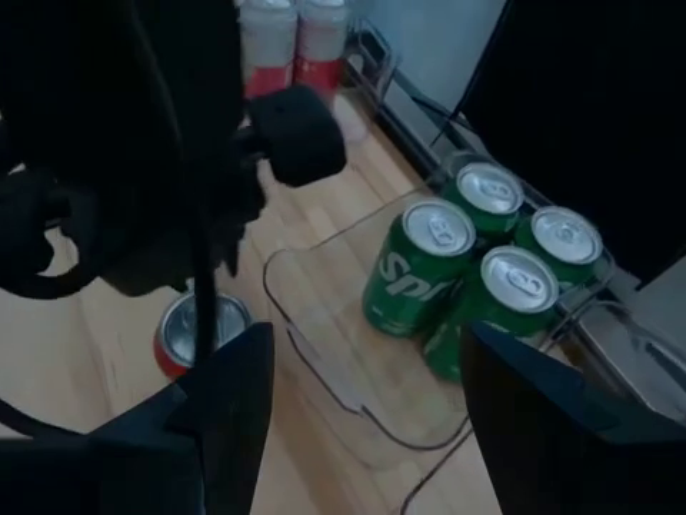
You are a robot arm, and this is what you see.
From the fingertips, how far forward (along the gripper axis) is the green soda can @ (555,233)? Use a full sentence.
Along where the gripper points, the separation between its tips and the green soda can @ (555,233) is 24.0 cm.
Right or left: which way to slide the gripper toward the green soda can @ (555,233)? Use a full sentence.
In this image, the green soda can @ (555,233) sits on the gripper's right.
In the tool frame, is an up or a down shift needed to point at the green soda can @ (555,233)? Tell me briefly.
Move down.
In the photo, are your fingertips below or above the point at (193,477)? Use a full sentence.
In the photo, the fingertips are above the point at (193,477).
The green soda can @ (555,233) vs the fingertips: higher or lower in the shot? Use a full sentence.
The green soda can @ (555,233) is higher in the shot.
